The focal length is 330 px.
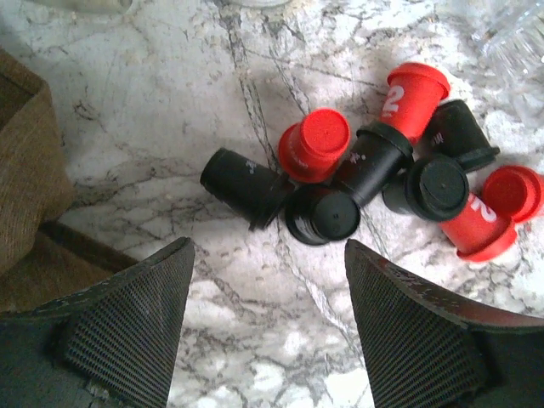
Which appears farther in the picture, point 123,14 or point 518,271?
point 518,271

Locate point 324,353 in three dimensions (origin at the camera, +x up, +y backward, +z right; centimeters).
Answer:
(-8.7, -19.6, 3.1)

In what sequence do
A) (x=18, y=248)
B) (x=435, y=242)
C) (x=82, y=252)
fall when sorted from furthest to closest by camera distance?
(x=435, y=242) → (x=82, y=252) → (x=18, y=248)

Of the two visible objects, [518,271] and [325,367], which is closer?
[325,367]

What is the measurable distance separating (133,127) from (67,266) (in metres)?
0.08

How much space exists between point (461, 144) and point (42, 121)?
0.21 meters

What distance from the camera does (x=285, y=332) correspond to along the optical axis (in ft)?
0.63

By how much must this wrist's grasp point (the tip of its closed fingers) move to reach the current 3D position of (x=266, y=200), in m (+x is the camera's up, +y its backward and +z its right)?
(0.020, -0.011, 0.004)

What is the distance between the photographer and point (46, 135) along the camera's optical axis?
0.13 metres

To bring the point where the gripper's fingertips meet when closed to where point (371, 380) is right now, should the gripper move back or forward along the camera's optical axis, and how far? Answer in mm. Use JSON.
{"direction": "back", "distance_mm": 37}

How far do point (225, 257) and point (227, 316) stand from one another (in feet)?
0.11

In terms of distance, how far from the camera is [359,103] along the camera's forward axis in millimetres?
211

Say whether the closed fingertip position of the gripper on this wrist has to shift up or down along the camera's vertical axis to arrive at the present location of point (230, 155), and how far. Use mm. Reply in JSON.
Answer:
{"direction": "up", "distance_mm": 44}

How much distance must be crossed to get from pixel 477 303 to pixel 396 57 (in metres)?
0.18

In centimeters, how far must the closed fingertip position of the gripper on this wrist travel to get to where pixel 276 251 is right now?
4.7

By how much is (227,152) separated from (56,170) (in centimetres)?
7.6

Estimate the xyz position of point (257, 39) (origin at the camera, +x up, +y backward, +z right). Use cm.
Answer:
(10.1, -20.2, -0.8)

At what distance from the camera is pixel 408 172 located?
0.17 meters

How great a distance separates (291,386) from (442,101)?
203 millimetres

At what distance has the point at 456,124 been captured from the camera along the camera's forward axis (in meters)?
0.19

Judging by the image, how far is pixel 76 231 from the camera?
0.18 meters

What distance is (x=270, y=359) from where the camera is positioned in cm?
19.0

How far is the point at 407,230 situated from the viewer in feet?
0.69

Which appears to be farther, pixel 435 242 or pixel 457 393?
pixel 435 242

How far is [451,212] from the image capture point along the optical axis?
0.559 ft

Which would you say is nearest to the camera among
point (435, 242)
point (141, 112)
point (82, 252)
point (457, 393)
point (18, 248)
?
point (457, 393)

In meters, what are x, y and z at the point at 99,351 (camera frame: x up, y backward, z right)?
(-0.032, -0.072, -0.037)
